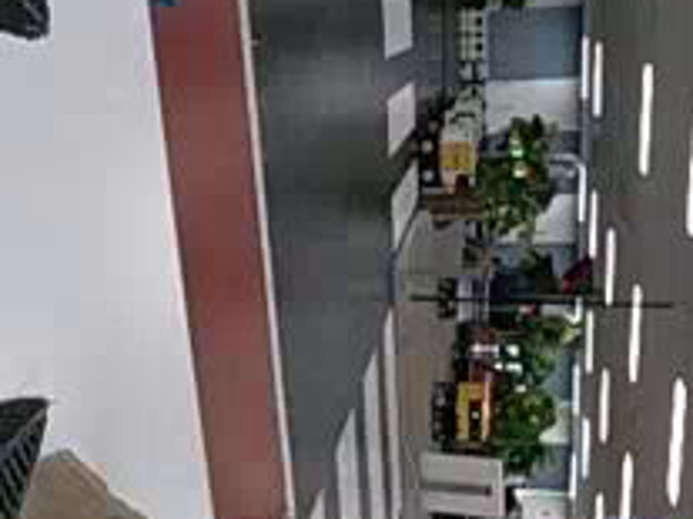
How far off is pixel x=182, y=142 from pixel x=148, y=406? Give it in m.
Around 1.985 m, point to point.

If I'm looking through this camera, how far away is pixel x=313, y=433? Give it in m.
About 4.315 m.

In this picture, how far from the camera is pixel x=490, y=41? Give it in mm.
Somewhere near 12114 mm.

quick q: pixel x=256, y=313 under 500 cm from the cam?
Yes.

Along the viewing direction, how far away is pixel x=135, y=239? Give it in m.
I'd say 0.599 m.

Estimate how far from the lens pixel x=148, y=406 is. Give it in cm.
I'd say 63.0 cm.

